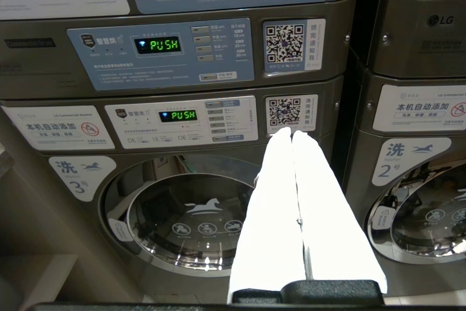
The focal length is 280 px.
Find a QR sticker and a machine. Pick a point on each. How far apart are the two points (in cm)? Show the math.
QR sticker: at (283, 35), depth ≈ 46.2 cm
Machine: at (149, 98), depth ≈ 51.9 cm
Difference across the image ≈ 26.0 cm
Depth difference = 51.9 - 46.2 = 5.7 cm
Straight-line distance = √(difference across the image² + depth difference²) = √(26.0² + 5.7²) = 26.6 cm
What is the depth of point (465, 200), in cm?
78.7
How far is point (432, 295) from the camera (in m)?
1.187
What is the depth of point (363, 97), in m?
0.589
